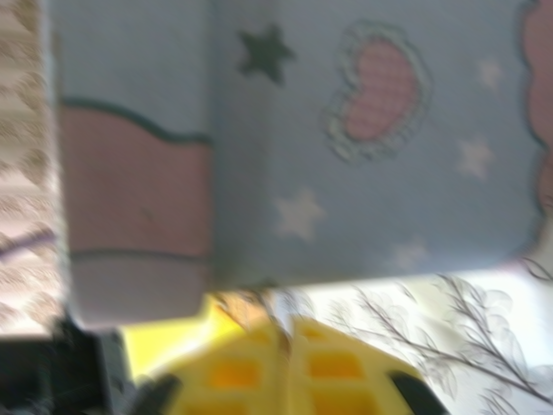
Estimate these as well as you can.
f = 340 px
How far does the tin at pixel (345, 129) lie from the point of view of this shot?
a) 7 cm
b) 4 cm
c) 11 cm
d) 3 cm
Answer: b
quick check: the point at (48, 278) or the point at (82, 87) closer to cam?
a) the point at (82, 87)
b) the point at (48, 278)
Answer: a
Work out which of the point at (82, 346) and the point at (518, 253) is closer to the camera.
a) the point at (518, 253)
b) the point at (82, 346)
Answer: a
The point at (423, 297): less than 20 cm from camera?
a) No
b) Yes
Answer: b
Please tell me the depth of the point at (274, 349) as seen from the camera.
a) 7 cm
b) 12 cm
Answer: a
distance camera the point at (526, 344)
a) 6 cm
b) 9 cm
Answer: a
